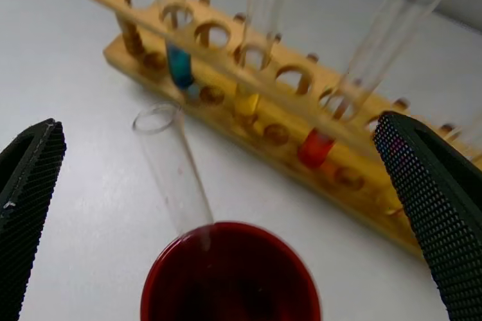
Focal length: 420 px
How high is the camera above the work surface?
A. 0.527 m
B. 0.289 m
B. 0.289 m
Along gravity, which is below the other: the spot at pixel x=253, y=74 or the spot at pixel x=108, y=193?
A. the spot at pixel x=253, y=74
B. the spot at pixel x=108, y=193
B. the spot at pixel x=108, y=193
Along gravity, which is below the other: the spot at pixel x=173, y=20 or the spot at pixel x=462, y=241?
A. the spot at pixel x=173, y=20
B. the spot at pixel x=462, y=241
A. the spot at pixel x=173, y=20
